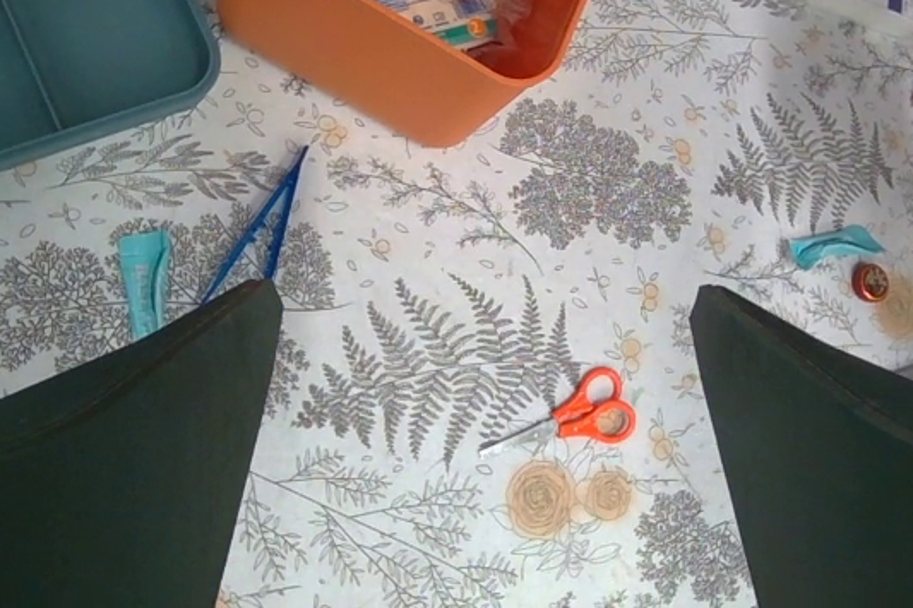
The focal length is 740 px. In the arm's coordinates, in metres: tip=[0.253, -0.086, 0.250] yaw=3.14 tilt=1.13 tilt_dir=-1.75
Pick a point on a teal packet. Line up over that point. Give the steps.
Teal packet: pixel (144, 249)
Where the gripper would land: (330, 344)
Error right in the image ≈ -0.090 m
Error up in the image ≈ 0.043 m
Image right, in the arm's axes = (cos(yaw), sin(yaw)) = (cos(3.14), sin(3.14)) = (-1.000, 0.002)
Image up, in the arm's axes = (-sin(yaw), cos(yaw)) = (-0.002, -1.000)
Move = error right × image right + error up × image up = -0.090 × (-1.000, 0.002) + 0.043 × (-0.002, -1.000) = (0.090, -0.043) m
Target = tip + move = (0.253, -0.086) + (0.090, -0.043) = (0.343, -0.129) m
Distance to move = √(0.090² + (-0.043)²) = 0.100 m
Lined up before the move (within 0.02 m)? 0.100 ≥ 0.02, so no
